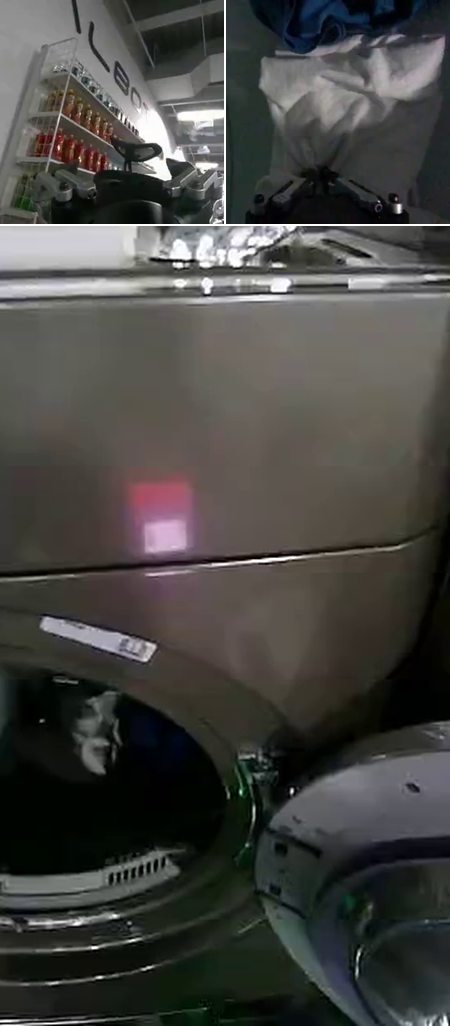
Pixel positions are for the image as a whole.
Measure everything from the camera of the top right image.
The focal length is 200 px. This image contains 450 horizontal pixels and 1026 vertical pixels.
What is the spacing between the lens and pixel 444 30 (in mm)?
176

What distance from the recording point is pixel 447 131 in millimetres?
177

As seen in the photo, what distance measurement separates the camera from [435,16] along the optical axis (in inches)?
6.92

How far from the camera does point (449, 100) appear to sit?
0.176 metres

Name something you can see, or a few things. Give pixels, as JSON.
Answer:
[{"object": "clothes", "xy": [349, 91]}]
